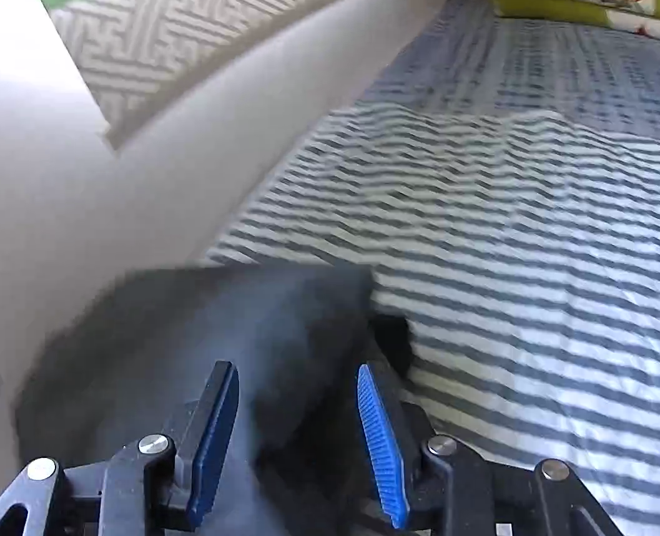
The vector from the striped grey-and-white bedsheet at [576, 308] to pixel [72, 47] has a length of 52.2 centimeters.
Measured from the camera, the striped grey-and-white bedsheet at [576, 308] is 29.5 centimeters away.
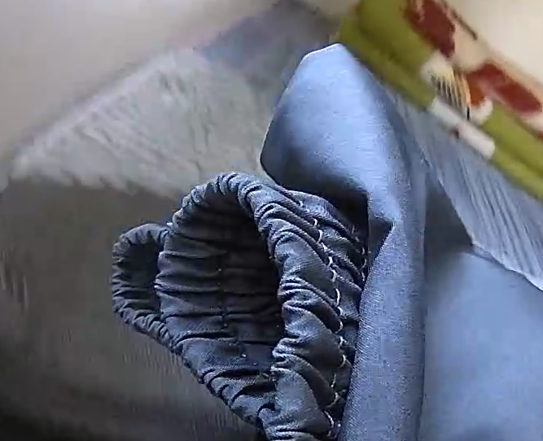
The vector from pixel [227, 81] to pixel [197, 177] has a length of 33.0 centimeters.
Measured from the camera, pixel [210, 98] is 78.6 centimeters away.
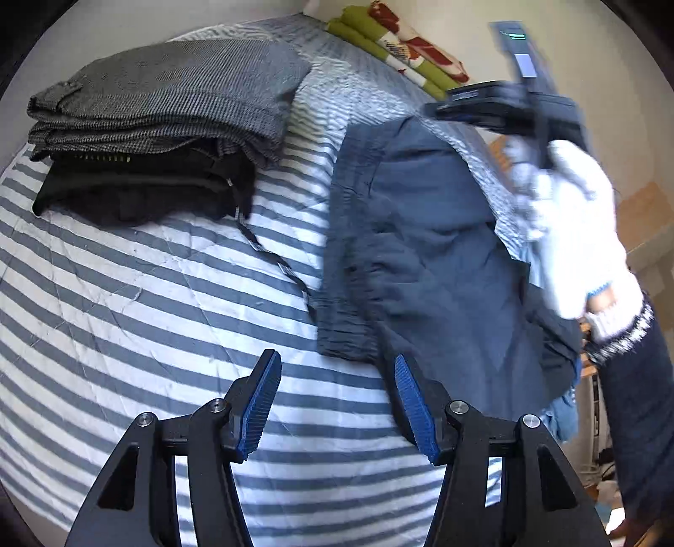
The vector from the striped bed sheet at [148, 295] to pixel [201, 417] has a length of 13.0 centimeters.
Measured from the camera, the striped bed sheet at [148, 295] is 15.1 centimeters away.
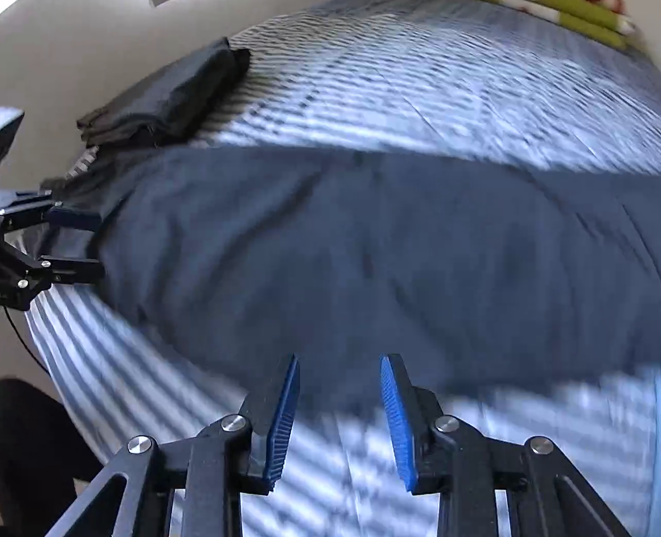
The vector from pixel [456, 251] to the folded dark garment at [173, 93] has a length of 38.7 centimeters.
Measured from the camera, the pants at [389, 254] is 23.0 centimeters away.
